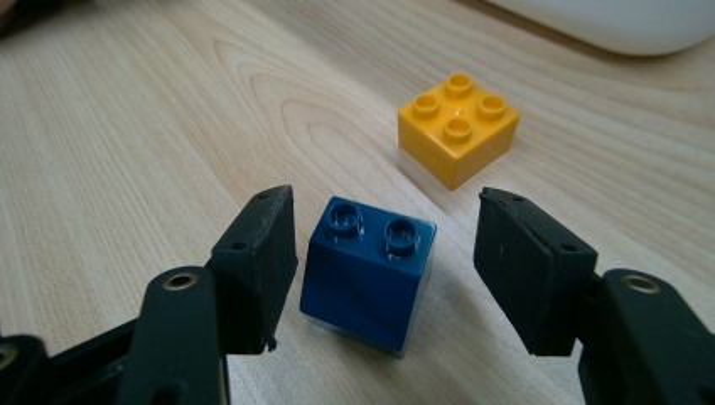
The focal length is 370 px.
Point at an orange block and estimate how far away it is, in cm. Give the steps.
Position in the image: (457, 122)
Opposite edges: (416, 157), (499, 96)
Size in pixels = sqrt((499 - 416)^2 + (157 - 96)^2) = 103 px
Actual size ≈ 3.6 cm
Distance = focal length * actual size / size in pixels = 370 * 3.6 / 103 = 12.9 cm
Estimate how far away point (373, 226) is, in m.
0.100
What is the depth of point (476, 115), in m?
0.130
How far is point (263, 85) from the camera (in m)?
0.187
